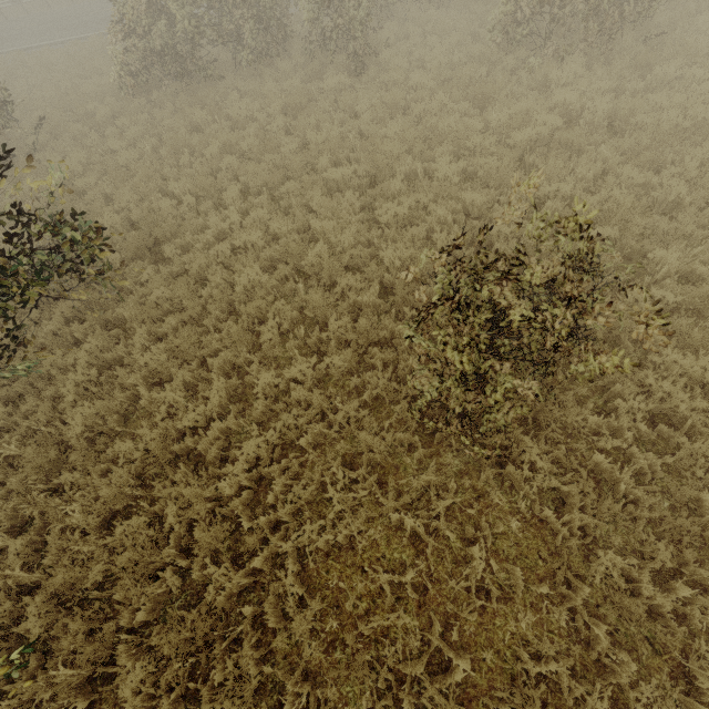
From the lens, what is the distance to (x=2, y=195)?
10.9 metres

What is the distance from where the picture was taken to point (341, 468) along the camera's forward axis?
15.6ft

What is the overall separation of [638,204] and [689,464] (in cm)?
439

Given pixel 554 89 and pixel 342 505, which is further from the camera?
pixel 554 89

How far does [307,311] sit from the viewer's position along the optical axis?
632 cm

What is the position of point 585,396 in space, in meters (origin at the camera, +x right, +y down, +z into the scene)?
(3.27, 0.59, 5.02)

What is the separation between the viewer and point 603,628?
3539mm

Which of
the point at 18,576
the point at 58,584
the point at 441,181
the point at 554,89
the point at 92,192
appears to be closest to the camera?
the point at 58,584

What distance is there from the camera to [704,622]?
3.59 meters

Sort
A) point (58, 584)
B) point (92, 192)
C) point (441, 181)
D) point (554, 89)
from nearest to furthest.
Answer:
point (58, 584) < point (441, 181) < point (554, 89) < point (92, 192)

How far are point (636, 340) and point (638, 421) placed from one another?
1579mm

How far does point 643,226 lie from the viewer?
581 cm

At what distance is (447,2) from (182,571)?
19.2m

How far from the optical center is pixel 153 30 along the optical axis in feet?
37.0

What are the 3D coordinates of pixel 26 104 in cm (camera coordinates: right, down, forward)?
(-1302, -990, 1405)

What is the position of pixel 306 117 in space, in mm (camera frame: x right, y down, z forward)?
(-1324, -6500, 9742)

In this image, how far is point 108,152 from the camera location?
1131 centimetres

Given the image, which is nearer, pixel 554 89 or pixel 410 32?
pixel 554 89

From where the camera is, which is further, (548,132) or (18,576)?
(548,132)

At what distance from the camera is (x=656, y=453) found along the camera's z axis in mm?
4492

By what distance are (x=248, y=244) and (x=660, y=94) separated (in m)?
9.73

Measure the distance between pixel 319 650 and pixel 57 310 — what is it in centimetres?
746

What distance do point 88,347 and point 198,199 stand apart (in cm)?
494
